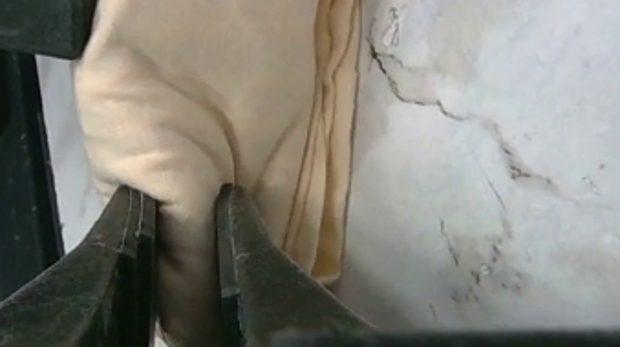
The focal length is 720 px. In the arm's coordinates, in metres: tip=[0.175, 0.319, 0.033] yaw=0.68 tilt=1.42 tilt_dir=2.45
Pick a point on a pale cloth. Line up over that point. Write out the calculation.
Pale cloth: pixel (218, 72)
Spot straight below the gripper: (193, 203)
Error right in the picture ≈ 0.016 m
Error up in the picture ≈ 0.022 m
Picture right, in the arm's axes = (cos(yaw), sin(yaw)) = (cos(0.68), sin(0.68)) = (0.778, 0.629)
Picture up, in the arm's axes = (-sin(yaw), cos(yaw)) = (-0.629, 0.778)
Move = error right × picture right + error up × picture up = 0.016 × (0.778, 0.629) + 0.022 × (-0.629, 0.778) = (-0.001, 0.027) m
New position = tip + move = (0.175, 0.319) + (-0.001, 0.027) = (0.174, 0.346) m
Length of the move = √((-0.001)² + 0.027²) = 0.027 m
Lined up before the move (within 0.02 m)? 0.027 ≥ 0.02, so no
